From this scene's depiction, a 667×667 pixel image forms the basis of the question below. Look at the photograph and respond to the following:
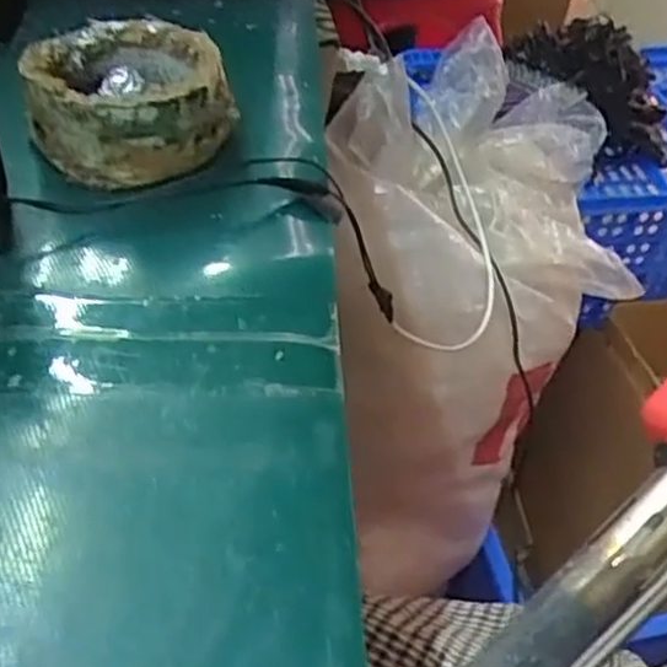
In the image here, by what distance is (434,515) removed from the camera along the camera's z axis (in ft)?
2.49

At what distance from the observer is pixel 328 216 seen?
0.36m

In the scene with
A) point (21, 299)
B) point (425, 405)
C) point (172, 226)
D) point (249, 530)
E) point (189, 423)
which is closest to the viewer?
point (249, 530)

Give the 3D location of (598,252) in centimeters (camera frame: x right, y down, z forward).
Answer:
(21.2, -6.5, 68.3)

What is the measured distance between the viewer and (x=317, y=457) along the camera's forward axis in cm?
26.7

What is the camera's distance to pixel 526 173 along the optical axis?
0.74 m

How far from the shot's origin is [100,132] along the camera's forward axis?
345 millimetres

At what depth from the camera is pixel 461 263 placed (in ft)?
2.09

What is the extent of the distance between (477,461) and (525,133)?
0.29 meters

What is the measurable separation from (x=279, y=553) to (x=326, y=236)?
160mm

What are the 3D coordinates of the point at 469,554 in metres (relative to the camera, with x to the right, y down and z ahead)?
(0.129, 0.210, 0.802)

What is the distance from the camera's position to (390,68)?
62.0 cm

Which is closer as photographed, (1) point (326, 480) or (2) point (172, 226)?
(1) point (326, 480)

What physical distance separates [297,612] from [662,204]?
86.5 centimetres

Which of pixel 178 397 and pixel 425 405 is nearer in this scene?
pixel 178 397

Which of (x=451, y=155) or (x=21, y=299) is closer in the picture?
(x=21, y=299)

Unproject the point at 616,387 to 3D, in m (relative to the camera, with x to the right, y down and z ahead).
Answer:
(0.356, 0.068, 1.074)

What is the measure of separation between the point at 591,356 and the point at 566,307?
0.30 metres

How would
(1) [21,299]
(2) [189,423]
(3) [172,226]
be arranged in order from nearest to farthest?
1. (2) [189,423]
2. (1) [21,299]
3. (3) [172,226]

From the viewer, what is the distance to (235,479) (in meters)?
0.26

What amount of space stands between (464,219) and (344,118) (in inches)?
6.49

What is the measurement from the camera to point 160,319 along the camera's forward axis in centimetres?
31.0

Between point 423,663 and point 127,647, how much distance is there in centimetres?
15.8
